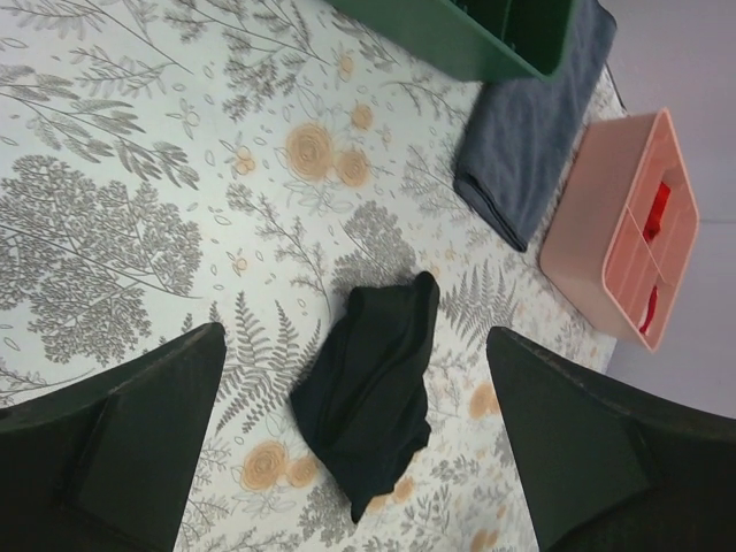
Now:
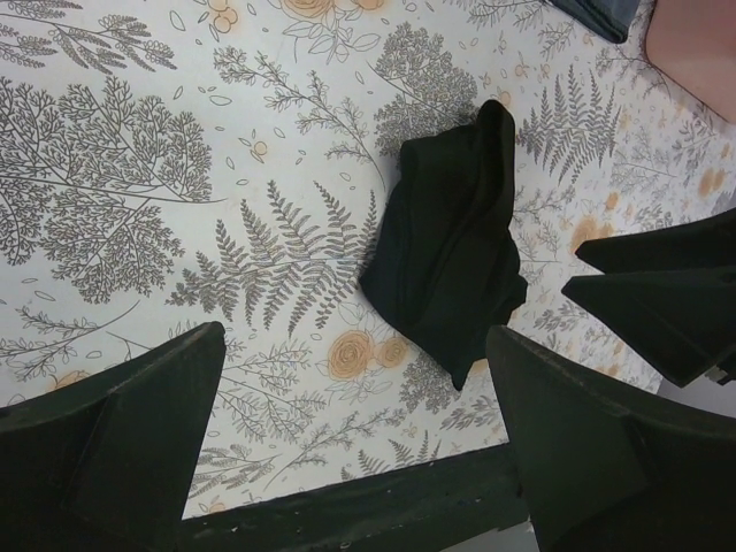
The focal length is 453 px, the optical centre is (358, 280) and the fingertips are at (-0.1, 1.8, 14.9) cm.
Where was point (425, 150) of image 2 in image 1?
[371, 297]
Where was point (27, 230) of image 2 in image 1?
[24, 282]
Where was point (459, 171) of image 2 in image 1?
[393, 320]
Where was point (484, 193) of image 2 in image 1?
[409, 342]
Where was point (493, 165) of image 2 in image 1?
[421, 321]
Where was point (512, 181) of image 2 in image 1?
[431, 337]
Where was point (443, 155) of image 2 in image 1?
[384, 304]
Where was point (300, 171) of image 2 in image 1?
[267, 290]
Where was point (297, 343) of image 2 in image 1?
[220, 442]
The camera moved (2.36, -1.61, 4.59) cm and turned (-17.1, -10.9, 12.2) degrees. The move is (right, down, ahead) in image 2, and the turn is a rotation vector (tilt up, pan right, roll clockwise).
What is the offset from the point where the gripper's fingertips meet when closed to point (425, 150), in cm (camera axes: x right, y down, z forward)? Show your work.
Same point in image 1: (371, 297)
Lens distortion: small
Corrected for the turn = (371, 297) rotated by (17.1, 10.9, -12.2) degrees = (449, 145)
Disparity in x = 449 − 425 = 24 px
Pixels from centre = 449 − 358 = 91 px
Depth = (focal length × move right − pixels from centre × move ahead) / disparity = (453 × 2.36 − 91 × 4.59) / 24 = (1069.08 − 417.69) / 24 = 651.39 / 24 = 27.1 cm
Right of the camera = (x − centre x) × depth / focal length = (425 − 358) × 27.1 / 453 = 4.0 cm
Down from the camera = (y − centre y) × depth / focal length = (150 − 280) × 27.1 / 453 = -7.8 cm
Offset = (right, down, depth) − fingertips = (4.0, -7.8, 27.1) − (-0.1, 1.8, 14.9) = (4.1, -9.6, 12.2) cm
Between the fingers? no
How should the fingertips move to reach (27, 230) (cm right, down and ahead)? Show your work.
Same point in image 1: (24, 282)
Lens distortion: small
Corrected for the turn = (24, 282) rotated by (17.1, 10.9, -12.2) degrees = (130, 208)
Disparity in x = 130 − 27 = 103 px
Pixels from centre = 130 − 358 = -228 px
Depth = (focal length × move right − pixels from centre × move ahead) / disparity = (453 × 2.36 − (-228) × 4.59) / 103 = (1069.08 − (-1046.52)) / 103 = 2115.6 / 103 = 20.5 cm
Right of the camera ≈ -15.2 cm
Down from the camera ≈ -2.3 cm
Offset = (right, down, depth) − fingertips = (-15.2, -2.3, 20.5) − (-0.1, 1.8, 14.9) = (-15.1, -4.1, 5.6) cm
Between the fingers? no
